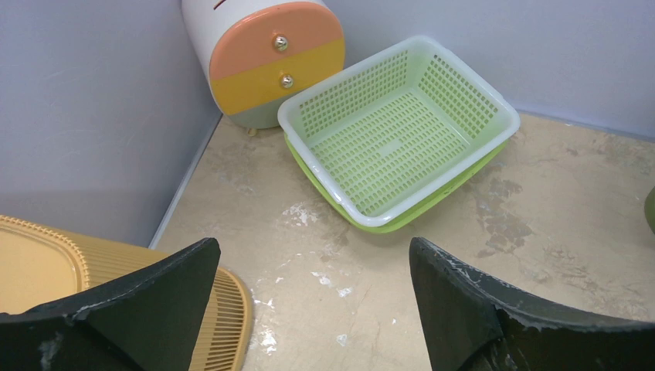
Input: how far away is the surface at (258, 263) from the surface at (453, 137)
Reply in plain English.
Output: Somewhere around 17.3in.
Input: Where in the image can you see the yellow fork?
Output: There isn't a yellow fork in this view.
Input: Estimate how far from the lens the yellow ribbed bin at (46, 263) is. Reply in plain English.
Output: Looks like 9.4in.
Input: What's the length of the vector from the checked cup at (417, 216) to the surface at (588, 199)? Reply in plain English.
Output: I don't see a checked cup.
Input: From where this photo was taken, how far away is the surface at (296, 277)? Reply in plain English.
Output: The surface at (296, 277) sits about 21.2in away.
